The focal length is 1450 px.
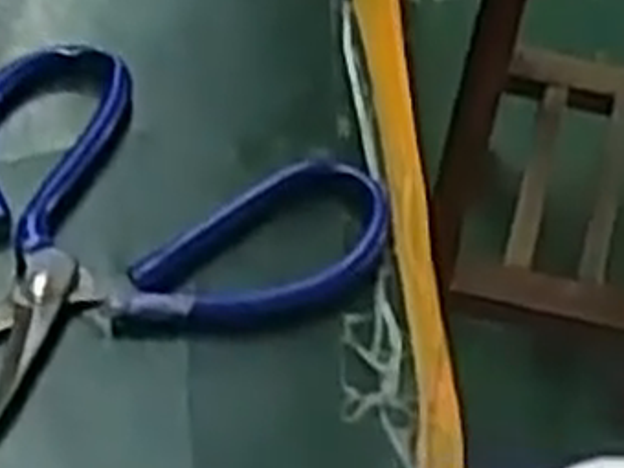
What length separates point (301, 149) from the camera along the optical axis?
1.274 feet

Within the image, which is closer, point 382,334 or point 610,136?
point 382,334

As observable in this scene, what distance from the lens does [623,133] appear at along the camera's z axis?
52.13 inches

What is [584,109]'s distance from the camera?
1.333 meters

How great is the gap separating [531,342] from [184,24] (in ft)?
2.680

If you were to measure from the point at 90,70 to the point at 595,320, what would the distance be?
82.9 centimetres

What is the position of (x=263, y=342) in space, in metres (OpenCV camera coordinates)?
(-0.012, 0.026, 0.349)

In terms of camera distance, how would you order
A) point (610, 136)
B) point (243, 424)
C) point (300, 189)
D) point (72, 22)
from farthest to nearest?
point (610, 136)
point (72, 22)
point (300, 189)
point (243, 424)

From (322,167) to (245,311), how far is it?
0.174 ft

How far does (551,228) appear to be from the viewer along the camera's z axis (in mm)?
1384

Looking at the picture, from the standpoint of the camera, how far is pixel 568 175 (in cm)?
134.7

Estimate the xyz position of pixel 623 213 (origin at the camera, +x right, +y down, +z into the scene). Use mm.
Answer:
(289, -19, 1421)

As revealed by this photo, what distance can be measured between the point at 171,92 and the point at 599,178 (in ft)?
3.282

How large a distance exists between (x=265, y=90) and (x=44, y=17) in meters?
0.073

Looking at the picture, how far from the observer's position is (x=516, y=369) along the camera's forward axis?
1.212m

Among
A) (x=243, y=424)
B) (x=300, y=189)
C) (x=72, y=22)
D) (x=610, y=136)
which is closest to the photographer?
(x=243, y=424)

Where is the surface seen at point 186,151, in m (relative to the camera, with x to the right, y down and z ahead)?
(-0.034, -0.022, 0.393)

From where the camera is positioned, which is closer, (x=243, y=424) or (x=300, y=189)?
(x=243, y=424)

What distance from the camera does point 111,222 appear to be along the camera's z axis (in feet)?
1.258

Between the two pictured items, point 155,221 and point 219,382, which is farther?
point 155,221

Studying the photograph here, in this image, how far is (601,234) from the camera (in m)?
1.387

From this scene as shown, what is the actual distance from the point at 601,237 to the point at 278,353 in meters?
1.074

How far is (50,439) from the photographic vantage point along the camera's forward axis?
0.320 m
